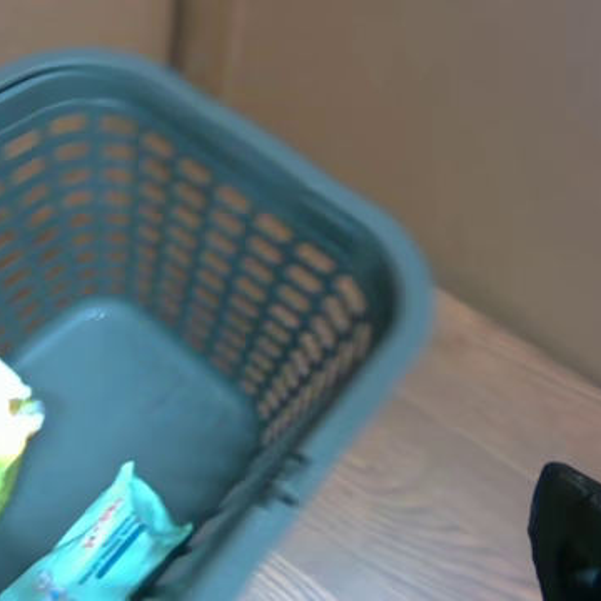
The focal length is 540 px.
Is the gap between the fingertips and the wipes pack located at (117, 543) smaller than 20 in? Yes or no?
Yes
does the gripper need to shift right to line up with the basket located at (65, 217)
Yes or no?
No
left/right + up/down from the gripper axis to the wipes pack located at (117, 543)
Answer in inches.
3.8 in left / 10.4 in down
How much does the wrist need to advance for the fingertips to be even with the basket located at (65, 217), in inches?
13.6 in
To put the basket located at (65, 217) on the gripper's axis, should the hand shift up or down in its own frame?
Down
